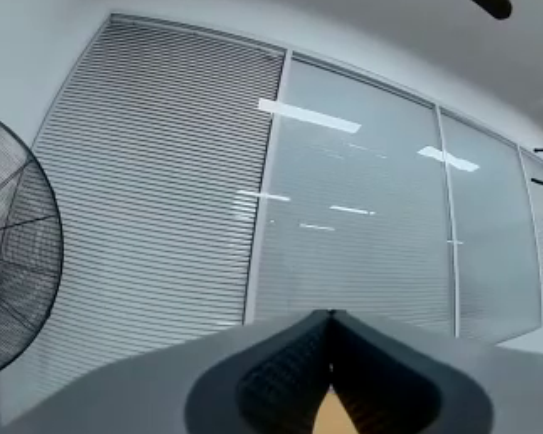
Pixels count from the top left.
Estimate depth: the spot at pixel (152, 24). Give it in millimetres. Approx. 1174 millimetres
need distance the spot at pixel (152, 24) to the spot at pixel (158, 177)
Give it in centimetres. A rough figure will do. Approx. 93 centimetres
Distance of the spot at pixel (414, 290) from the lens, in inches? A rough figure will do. Approx. 45 inches
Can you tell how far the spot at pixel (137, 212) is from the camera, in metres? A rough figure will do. Approx. 1.00 metres
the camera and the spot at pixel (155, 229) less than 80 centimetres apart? Nope
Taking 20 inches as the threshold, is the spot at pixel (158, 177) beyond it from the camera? Yep
